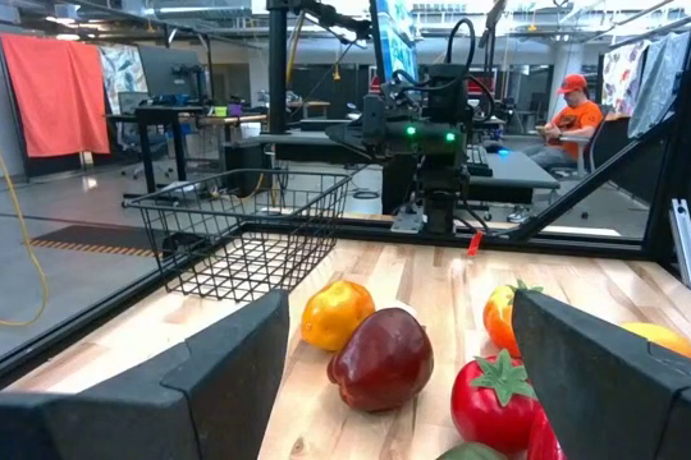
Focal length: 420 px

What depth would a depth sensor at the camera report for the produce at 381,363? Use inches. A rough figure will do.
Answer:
13
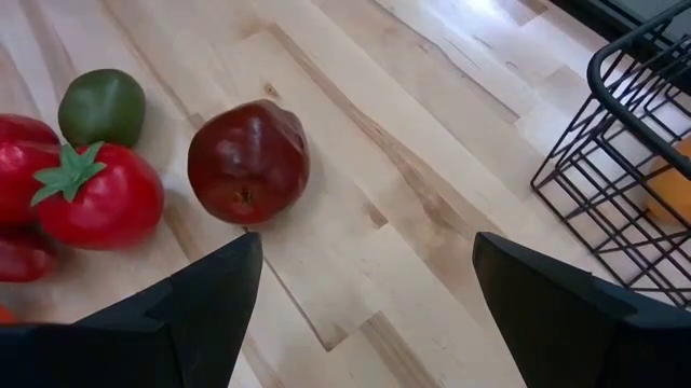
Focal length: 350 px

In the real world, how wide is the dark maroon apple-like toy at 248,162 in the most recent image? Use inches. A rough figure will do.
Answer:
3
